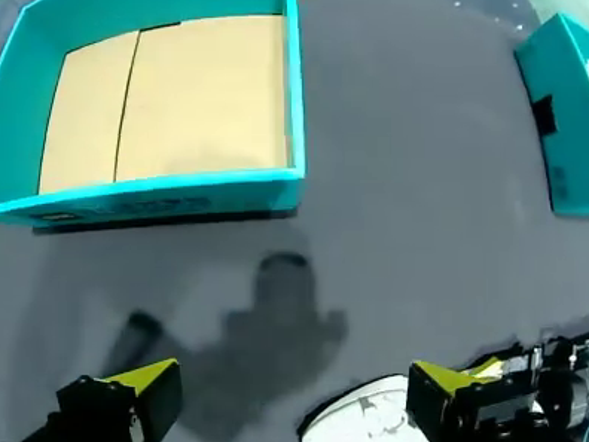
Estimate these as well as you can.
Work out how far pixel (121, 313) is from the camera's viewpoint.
Around 33.2 cm.
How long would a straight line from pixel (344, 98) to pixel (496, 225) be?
Around 26.0 cm.
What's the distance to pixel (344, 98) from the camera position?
Around 37.0 cm.
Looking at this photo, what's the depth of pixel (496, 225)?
Around 36.2 cm.
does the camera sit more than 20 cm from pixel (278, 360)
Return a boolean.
True
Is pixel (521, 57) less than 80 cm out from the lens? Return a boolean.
True
